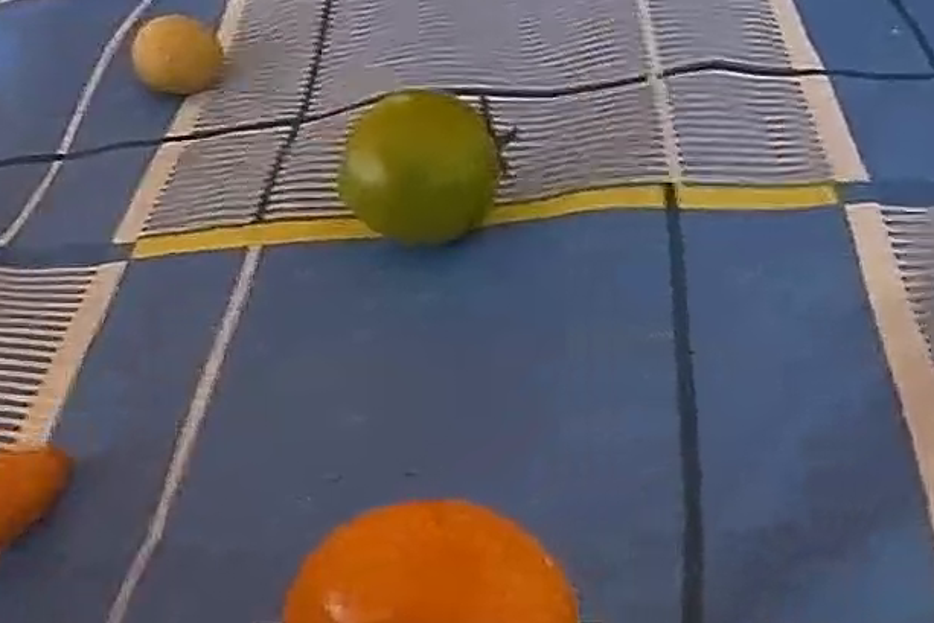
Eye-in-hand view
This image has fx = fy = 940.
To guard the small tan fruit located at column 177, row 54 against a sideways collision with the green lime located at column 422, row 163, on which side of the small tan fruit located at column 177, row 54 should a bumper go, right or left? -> right
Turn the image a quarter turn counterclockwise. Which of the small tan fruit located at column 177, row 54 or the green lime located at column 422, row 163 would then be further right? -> the green lime
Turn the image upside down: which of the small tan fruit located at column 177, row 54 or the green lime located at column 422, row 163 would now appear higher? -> the green lime
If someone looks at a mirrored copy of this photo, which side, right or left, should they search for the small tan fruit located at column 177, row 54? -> right
